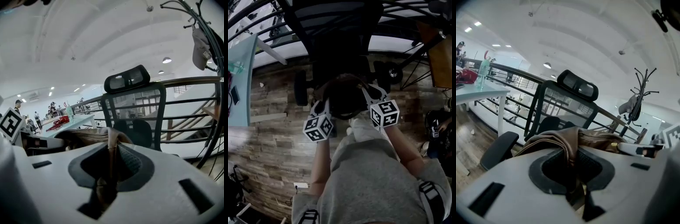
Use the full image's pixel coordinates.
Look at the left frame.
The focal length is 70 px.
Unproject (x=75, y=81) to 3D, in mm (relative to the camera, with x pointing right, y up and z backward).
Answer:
(-2176, 1827, -3456)

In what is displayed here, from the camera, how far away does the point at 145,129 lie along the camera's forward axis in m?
0.42

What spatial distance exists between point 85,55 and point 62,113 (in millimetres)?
3107

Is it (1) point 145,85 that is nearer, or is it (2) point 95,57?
(1) point 145,85

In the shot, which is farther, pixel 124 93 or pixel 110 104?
pixel 110 104

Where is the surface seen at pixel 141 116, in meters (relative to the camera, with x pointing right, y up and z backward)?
(0.206, -0.032, -0.428)

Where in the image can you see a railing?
(190, 83)

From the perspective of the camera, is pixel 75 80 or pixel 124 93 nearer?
pixel 124 93

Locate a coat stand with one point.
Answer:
(217,53)

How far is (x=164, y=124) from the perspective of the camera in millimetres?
1675

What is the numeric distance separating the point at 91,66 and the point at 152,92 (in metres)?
4.30

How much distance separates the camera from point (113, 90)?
20.49 inches

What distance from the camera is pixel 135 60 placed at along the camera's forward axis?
10.672 feet

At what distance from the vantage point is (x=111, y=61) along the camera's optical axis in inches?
137.28

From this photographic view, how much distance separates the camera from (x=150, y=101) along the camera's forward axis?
388 millimetres

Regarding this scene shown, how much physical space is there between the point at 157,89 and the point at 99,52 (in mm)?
3842

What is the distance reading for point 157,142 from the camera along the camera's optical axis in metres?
0.37

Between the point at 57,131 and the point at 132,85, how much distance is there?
2.970 feet

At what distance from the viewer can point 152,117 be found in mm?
391
